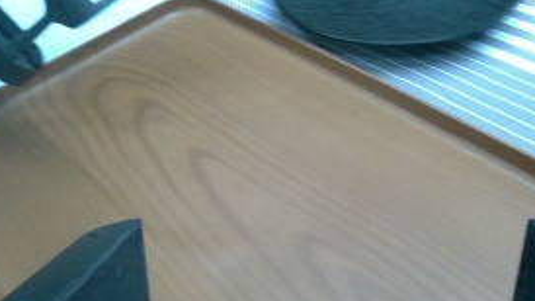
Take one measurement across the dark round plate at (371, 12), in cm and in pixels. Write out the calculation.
Actual size ≈ 16.9 cm
Edge pixels: (284, 12), (504, 12)
Size in pixels = 504 - 284 = 220 px
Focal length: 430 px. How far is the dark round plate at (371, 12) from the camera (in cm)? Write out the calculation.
Distance = focal length × actual size / size in pixels = 430 × 16.9 / 220 = 33.0 cm
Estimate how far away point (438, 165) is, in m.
0.251
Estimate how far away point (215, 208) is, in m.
0.249
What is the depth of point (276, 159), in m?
0.267
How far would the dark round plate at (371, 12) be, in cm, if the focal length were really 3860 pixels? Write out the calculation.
Distance = focal length × actual size / size in pixels = 3860 × 16.9 / 220 = 296.5 cm
